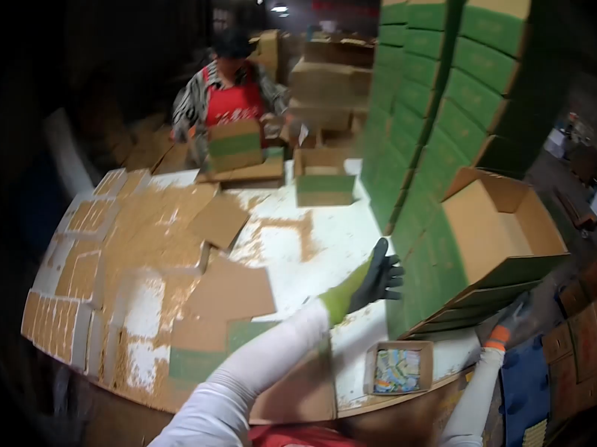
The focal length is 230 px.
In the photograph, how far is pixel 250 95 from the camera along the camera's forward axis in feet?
3.500

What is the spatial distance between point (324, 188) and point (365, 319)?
0.563 metres

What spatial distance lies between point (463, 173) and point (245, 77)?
111.3 centimetres

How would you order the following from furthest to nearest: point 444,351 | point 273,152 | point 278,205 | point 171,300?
point 273,152
point 278,205
point 171,300
point 444,351

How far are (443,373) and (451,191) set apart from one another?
0.620 meters

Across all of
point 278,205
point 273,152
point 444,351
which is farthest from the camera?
point 273,152

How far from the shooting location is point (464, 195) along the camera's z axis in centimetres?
33.0

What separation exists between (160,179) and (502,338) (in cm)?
169.5

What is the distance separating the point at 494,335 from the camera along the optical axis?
0.976 ft

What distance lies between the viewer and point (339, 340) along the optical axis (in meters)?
0.642

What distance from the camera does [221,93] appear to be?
3.304 feet

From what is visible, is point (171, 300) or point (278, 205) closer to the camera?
point (171, 300)

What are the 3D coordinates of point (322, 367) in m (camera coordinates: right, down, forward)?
(0.053, 0.379, 0.513)

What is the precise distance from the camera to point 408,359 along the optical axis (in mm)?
523

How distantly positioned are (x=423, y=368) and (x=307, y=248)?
602mm

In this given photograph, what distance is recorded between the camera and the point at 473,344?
1.830 ft

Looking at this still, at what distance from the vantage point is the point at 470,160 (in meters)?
0.388

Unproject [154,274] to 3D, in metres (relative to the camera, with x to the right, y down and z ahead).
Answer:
(-0.577, 0.205, 0.764)

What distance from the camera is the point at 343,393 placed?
1.733ft

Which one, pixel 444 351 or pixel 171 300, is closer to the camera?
pixel 444 351

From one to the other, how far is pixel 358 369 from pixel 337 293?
0.423m

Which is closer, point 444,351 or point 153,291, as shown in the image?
point 444,351

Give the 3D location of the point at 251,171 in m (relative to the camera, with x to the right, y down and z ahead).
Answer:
(-0.233, -0.250, 1.084)
